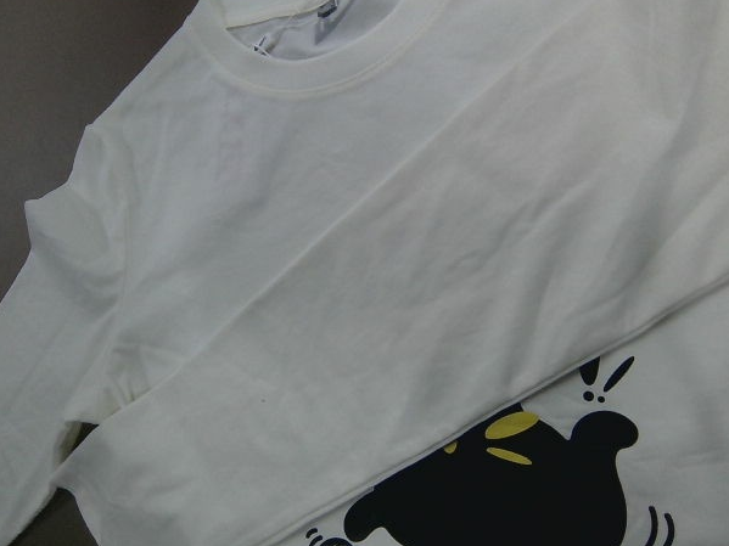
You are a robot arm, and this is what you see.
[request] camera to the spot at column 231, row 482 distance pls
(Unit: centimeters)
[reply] 34.8 cm
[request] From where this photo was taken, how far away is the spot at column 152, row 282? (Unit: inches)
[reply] 15.3 in
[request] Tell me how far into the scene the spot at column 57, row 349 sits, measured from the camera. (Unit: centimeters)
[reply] 41.7 cm
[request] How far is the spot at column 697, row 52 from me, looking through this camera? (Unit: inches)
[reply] 11.0 in
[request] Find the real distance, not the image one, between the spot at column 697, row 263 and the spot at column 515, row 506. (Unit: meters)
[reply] 0.150 m
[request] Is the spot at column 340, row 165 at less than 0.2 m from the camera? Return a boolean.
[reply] false
